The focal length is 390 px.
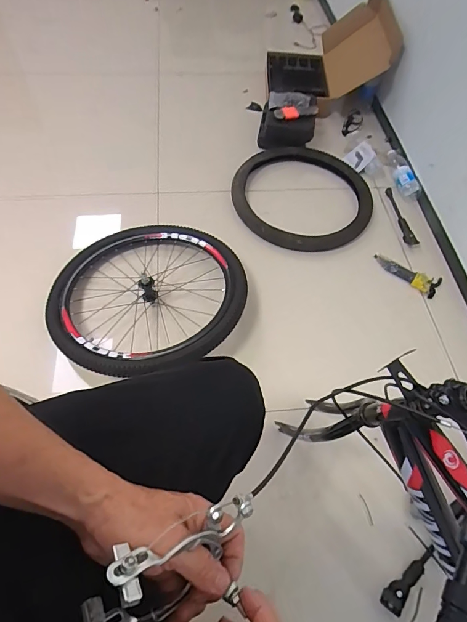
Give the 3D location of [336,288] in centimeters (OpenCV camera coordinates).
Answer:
(29.5, -6.5, 111.3)

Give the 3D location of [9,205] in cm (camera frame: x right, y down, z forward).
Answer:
(-79.1, -37.1, 136.8)

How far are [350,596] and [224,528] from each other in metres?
0.673

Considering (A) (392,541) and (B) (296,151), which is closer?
(A) (392,541)

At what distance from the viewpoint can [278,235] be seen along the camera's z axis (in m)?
1.224

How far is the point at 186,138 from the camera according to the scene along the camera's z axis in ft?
6.156

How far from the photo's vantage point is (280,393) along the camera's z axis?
0.984 meters

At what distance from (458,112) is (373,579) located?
1304mm

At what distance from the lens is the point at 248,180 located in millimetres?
1345

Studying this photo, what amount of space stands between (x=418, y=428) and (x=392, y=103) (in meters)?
1.322

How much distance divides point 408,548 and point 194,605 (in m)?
0.661

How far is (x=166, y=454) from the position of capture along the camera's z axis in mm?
464

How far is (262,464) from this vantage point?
3.017 ft

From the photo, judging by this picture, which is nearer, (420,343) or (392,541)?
(392,541)

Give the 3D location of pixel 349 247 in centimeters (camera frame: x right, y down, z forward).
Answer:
(36.2, -19.9, 120.7)

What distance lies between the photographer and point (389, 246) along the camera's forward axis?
3.980 feet

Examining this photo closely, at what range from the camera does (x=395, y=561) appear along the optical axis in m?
0.793

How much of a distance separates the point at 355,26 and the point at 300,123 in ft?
1.548

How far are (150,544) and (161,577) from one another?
8.7 centimetres

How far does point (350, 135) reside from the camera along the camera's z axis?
4.883ft

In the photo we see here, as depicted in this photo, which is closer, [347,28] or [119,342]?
[119,342]

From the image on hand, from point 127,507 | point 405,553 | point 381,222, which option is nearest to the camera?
point 127,507

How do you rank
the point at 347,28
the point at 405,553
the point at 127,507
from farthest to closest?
the point at 347,28, the point at 405,553, the point at 127,507
